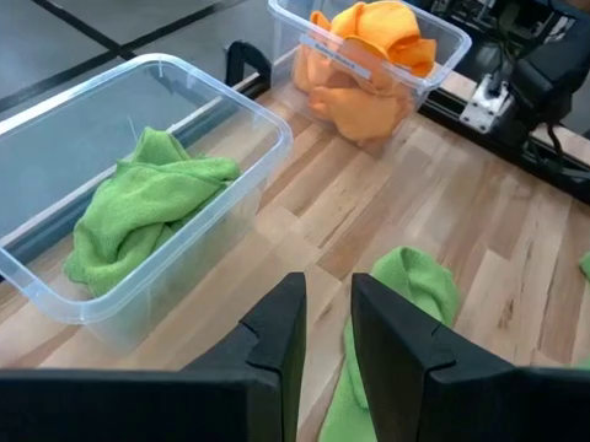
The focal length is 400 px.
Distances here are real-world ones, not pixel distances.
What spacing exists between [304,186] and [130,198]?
9.74 inches

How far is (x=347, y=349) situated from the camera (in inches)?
16.08

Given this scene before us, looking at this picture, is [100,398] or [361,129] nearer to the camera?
[100,398]

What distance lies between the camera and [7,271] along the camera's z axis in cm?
25.3

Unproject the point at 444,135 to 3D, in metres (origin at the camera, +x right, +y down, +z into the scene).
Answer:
(0.249, -0.143, 0.663)

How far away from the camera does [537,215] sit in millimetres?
588

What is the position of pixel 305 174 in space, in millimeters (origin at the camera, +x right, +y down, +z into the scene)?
(15, -64, 555)

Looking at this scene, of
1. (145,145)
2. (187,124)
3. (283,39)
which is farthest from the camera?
(283,39)

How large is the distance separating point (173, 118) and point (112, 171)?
0.092 metres

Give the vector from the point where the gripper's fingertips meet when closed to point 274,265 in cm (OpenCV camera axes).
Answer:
(-3.4, 3.1, 35.0)

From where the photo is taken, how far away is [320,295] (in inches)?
17.64

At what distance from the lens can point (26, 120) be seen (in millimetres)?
335

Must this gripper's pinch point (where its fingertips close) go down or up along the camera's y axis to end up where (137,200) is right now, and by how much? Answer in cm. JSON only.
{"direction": "up", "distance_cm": 3.8}

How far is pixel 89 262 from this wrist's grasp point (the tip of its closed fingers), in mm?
310

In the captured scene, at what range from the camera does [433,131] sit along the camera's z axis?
66.4 centimetres

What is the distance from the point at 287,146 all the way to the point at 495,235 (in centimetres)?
35.3

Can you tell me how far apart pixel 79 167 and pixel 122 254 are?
0.128m

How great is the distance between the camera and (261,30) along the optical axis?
2438mm

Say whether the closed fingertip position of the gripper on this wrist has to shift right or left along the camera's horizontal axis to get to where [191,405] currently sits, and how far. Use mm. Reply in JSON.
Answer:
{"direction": "left", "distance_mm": 20}

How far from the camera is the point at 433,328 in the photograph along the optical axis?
72mm

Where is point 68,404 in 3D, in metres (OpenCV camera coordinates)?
(-0.020, 0.016, 0.035)

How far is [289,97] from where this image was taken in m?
0.624

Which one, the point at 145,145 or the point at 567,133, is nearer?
the point at 145,145

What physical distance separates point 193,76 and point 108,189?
14.1 cm

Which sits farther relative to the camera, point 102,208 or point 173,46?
point 173,46

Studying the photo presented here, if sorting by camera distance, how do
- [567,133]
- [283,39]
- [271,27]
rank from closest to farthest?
[283,39] → [567,133] → [271,27]

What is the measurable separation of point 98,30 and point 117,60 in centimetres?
29.9
